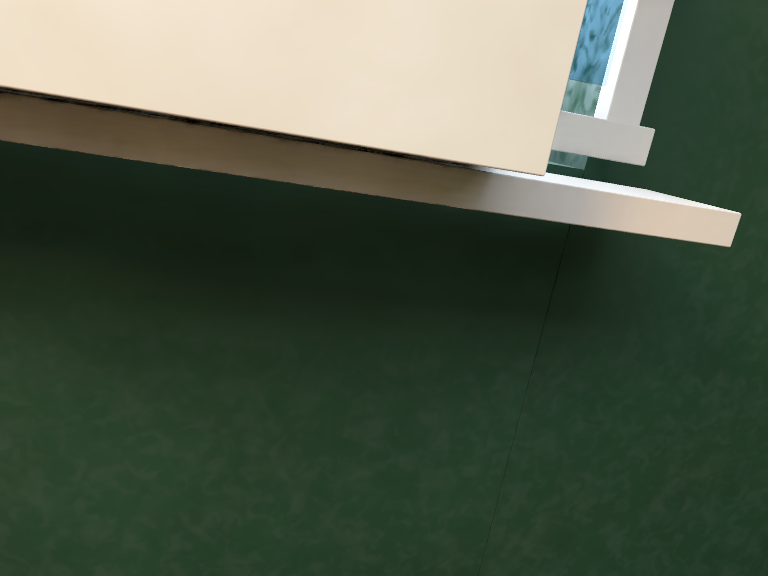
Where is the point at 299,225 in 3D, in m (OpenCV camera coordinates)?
(-0.117, -0.087, 0.827)

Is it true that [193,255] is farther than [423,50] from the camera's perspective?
Yes

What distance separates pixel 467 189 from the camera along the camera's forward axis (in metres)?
0.60

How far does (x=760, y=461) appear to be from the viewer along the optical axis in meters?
1.13

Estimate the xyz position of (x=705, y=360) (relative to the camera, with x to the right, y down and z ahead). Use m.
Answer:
(0.557, 0.126, 1.033)

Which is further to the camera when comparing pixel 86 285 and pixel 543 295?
pixel 543 295

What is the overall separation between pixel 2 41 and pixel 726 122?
0.93 meters

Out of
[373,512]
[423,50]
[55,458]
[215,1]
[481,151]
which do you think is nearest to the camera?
[215,1]

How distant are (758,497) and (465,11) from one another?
45.57 inches

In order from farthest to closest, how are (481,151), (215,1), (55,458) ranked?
(55,458), (481,151), (215,1)

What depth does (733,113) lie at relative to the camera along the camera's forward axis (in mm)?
900

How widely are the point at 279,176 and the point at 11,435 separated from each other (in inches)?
23.64

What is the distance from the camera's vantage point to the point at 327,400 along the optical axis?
0.92 m

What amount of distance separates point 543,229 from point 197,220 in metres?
0.50

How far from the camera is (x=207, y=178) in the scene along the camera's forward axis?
78.5cm

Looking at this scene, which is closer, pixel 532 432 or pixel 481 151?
pixel 481 151

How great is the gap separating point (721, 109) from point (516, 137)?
598 mm

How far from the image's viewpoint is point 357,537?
1.01 meters

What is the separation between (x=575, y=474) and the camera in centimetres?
105.6

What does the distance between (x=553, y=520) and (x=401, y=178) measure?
781 millimetres

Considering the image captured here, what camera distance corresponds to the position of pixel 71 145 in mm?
516

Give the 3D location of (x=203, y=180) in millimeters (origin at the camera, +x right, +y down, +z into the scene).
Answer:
(-238, -142, 785)

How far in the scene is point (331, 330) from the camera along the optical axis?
0.88 m
